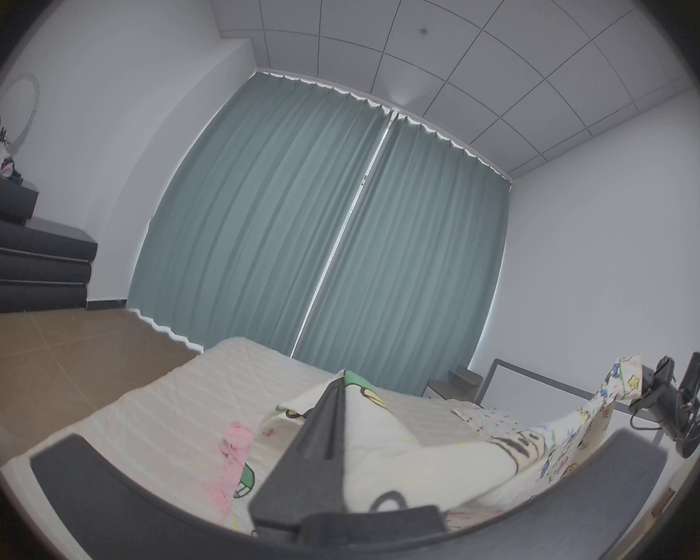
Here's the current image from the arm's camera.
1. What is the direct line distance between the spot at pixel [295, 139] and the spot at pixel [276, 229]? Report lengths in metres. Reply in plain English.
They're about 0.88 meters apart.
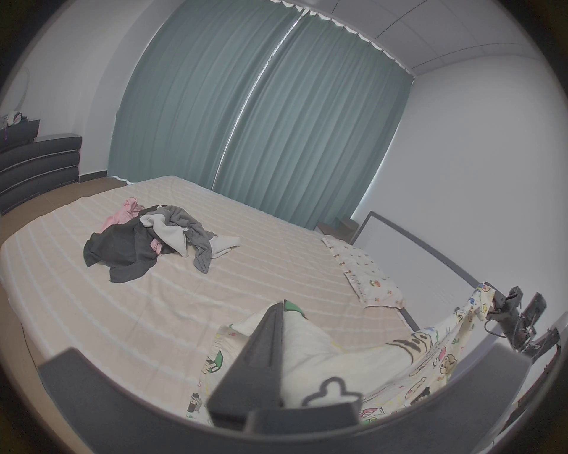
2. What is the direct line distance between the spot at pixel [188, 143] and the spot at pixel [410, 264]? Report lengths in metres. Reply in plain English.
They're about 2.28 meters apart.
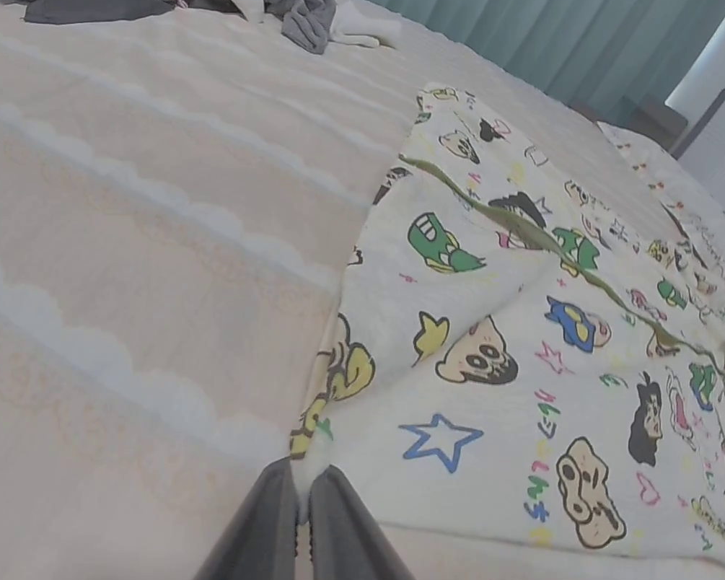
3. What is the direct line distance between the spot at pixel [582, 428] and the spot at pixel [385, 248]? Report lengths in metres. Reply in plain English.
They're about 0.13 meters apart.
